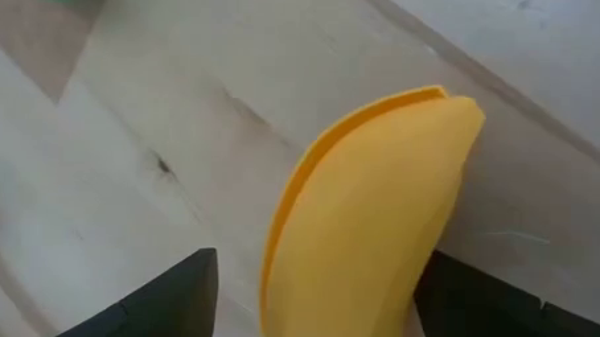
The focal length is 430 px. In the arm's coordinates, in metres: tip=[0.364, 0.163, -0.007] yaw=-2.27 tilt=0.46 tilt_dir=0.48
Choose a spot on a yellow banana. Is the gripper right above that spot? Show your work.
Yellow banana: at (361, 254)
Spot straight below the gripper: (317, 263)
Error right in the image ≈ 0.014 m
Error up in the image ≈ 0.009 m
Image right, in the arm's axes = (cos(yaw), sin(yaw)) = (cos(-2.27), sin(-2.27)) = (-0.644, -0.765)
Image up, in the arm's axes = (-sin(yaw), cos(yaw)) = (0.765, -0.644)
Move = error right · image right + error up · image up = 0.014 · (-0.644, -0.765) + 0.009 · (0.765, -0.644) = (-0.002, -0.017) m
New position = tip + move = (0.364, 0.163) + (-0.002, -0.017) = (0.362, 0.146) m
Length of the move = √((-0.002)² + (-0.017)²) = 0.017 m
Lined up (within 0.02 m)? 0.017 < 0.02, so yes
